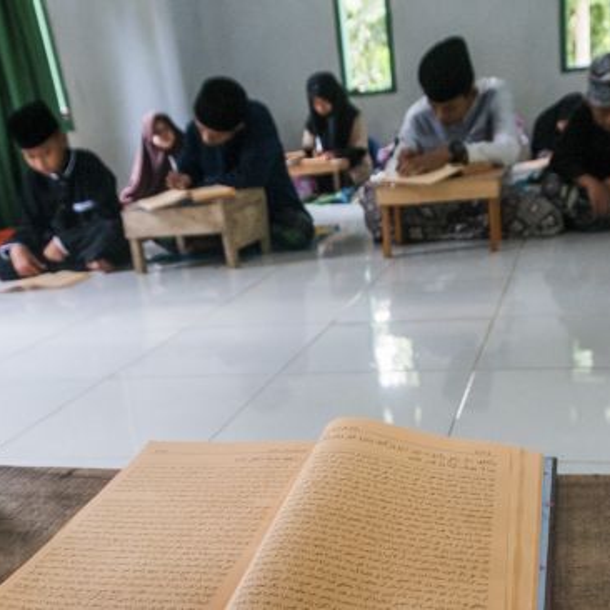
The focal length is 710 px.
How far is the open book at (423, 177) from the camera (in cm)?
304.8
